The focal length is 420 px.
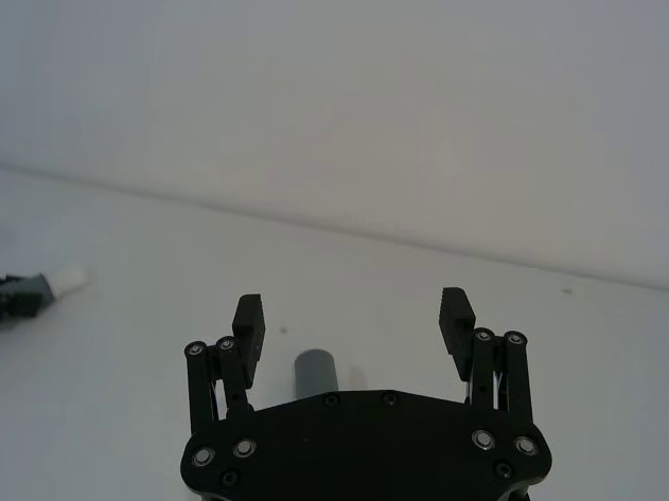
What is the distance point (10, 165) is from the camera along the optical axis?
0.53m

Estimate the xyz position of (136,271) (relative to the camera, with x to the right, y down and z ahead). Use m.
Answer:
(-0.173, 0.018, 0.362)

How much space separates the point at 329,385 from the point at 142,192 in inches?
13.93

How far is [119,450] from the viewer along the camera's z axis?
0.23 metres

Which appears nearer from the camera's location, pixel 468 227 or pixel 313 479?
pixel 313 479

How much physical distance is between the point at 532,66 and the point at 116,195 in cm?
43.1

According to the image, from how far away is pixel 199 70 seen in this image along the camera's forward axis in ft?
1.25

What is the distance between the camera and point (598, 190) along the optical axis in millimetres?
339

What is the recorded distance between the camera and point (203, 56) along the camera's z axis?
375 millimetres

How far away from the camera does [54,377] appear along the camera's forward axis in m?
0.27

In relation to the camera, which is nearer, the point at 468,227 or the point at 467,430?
the point at 467,430

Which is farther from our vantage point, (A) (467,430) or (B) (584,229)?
(B) (584,229)

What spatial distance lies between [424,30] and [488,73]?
2.33 inches

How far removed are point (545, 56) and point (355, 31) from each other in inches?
5.67

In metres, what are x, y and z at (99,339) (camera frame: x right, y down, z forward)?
(-0.170, 0.064, 0.299)

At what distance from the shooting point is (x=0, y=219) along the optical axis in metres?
0.42

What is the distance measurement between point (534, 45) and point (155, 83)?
1.109ft

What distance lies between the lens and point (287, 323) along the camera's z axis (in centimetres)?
29.8

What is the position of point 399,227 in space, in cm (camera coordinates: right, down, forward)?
(6.3, -2.3, 40.7)

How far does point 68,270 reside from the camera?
1.180 ft

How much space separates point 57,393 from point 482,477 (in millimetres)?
272
